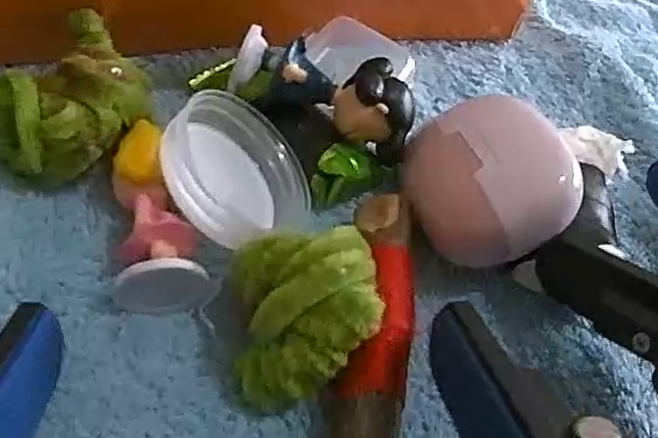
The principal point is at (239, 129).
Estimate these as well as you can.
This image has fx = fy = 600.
Report the vector from the camera to the green fuzzy toy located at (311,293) as three numbers in centimetres, with axes x right, y down, z forward.
Answer:
(1.2, 2.6, 11.0)
